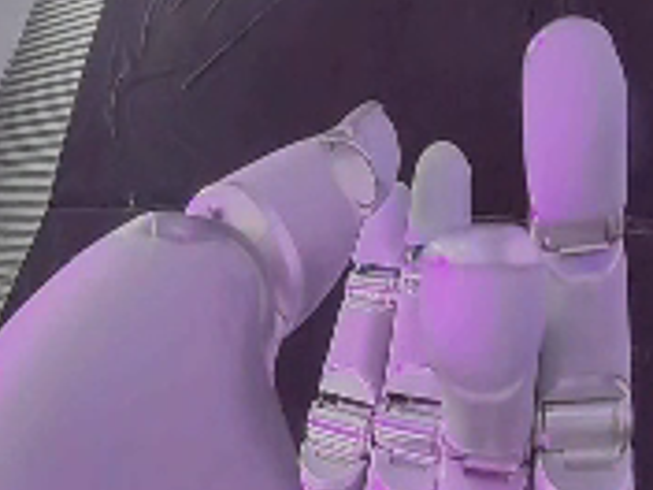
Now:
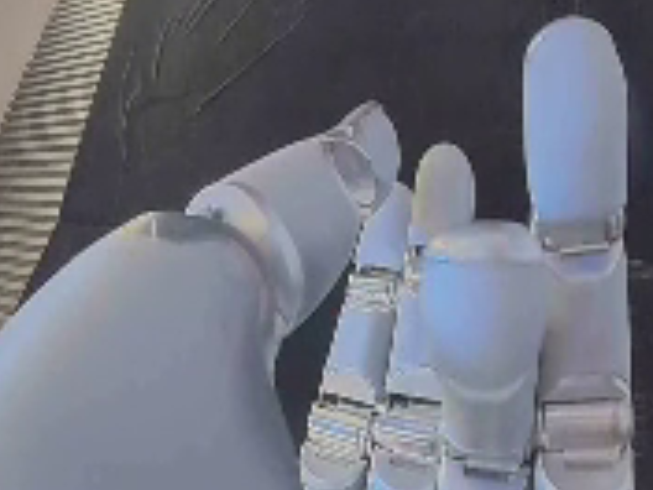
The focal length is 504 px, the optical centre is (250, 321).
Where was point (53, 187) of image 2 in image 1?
[43, 172]
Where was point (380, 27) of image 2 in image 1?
out of view
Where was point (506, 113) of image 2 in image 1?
[493, 75]
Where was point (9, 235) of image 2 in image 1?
[0, 223]
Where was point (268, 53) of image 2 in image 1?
[255, 27]
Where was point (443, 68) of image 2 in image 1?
[429, 34]
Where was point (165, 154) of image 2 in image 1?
[154, 131]
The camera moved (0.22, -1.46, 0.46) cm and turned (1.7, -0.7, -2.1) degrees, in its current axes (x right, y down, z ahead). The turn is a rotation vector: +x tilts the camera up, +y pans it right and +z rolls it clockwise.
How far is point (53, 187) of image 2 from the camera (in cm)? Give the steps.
Match in image 1: (43, 172)
Lens distortion: too large to triangulate
Depth ≈ 121.4 cm
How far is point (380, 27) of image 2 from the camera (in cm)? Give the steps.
Match in image 1: out of view, so can't triangulate
Depth ≈ 91.3 cm
